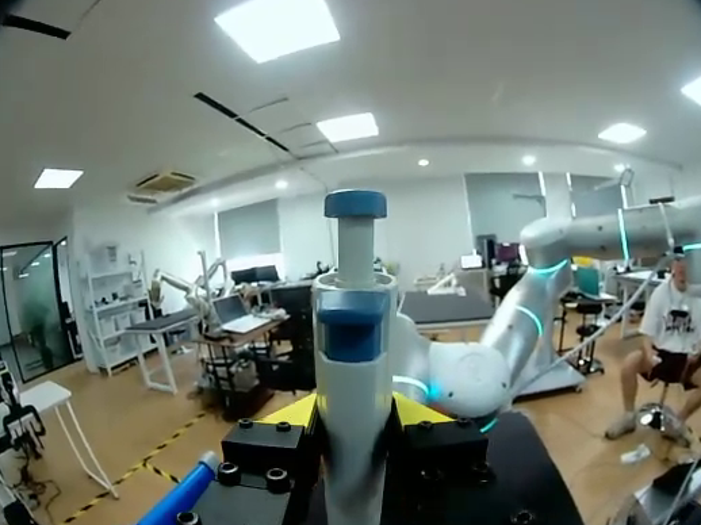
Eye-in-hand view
From the camera's point of view, is point x=299, y=211 more than 2 meters away? Reply YES or NO. -> YES
How far is point x=286, y=164 from where the picture was taken, in metres? -> Estimated at 3.88 meters.
Guess how far point x=192, y=297 is from the lens. Give it in metres. -> It's 2.46 meters away.
Based on this photo, what's the distance between point x=433, y=206 and point x=540, y=186, in metres? -> They're about 2.38 meters apart.
Distance, point x=286, y=164 to point x=299, y=211, in metres? -> Just about 1.69 meters.
